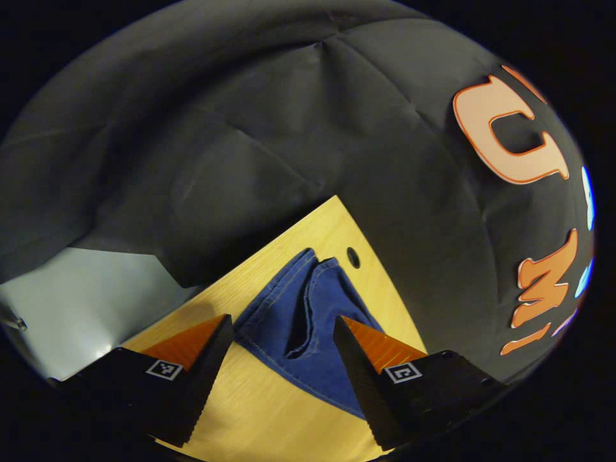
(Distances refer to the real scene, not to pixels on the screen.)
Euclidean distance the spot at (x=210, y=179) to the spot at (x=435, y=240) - 19.7cm
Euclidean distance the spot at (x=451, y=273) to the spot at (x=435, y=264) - 1.9cm
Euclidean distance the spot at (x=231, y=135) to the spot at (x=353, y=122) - 9.6cm
